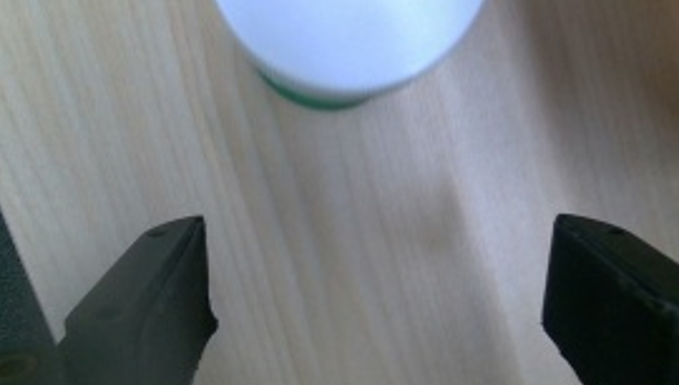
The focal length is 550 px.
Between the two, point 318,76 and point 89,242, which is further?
point 89,242

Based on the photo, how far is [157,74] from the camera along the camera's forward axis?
0.129 m

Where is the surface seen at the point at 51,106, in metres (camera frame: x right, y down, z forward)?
(-0.068, -0.020, 0.128)

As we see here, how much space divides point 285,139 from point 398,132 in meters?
0.027

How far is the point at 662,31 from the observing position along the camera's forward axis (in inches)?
5.32

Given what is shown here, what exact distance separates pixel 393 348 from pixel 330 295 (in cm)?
2.2

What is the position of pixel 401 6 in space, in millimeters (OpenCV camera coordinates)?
(8, -25, 74)

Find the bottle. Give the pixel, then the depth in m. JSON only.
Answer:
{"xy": [350, 1], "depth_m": 0.073}

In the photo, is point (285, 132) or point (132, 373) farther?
point (285, 132)

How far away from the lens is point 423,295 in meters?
0.139

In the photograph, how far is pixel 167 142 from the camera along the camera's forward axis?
0.429 ft

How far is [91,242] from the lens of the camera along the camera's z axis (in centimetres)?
13.2

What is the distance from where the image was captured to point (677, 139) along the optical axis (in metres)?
0.138

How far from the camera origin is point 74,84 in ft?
0.419

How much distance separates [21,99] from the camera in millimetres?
127

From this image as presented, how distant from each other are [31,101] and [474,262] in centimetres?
11.4

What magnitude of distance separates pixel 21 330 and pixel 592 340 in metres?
0.197
